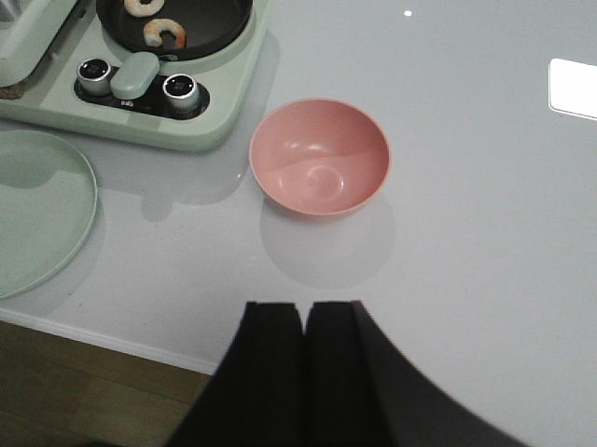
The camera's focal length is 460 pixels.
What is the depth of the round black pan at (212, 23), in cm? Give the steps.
True size ≈ 14.0 cm
Opposite edges: (105, 30), (242, 30)
Apparent size = 242 − 105 = 137 px
Distance = focal length × true size ÷ apparent size = 460 × 14.0 ÷ 137 = 47.0 cm
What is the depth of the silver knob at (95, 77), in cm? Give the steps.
True size ≈ 3.6 cm
Opposite edges: (95, 58), (95, 95)
Apparent size = 95 − 58 = 37 px
Distance = focal length × true size ÷ apparent size = 460 × 3.6 ÷ 37 = 44.8 cm
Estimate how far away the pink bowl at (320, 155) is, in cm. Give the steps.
True size ≈ 13.4 cm
Opposite edges: (249, 157), (390, 157)
Apparent size = 390 − 249 = 141 px
Distance = focal length × true size ÷ apparent size = 460 × 13.4 ÷ 141 = 43.7 cm
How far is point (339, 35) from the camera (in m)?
0.588
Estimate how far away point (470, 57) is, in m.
0.576
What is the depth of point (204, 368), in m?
0.394
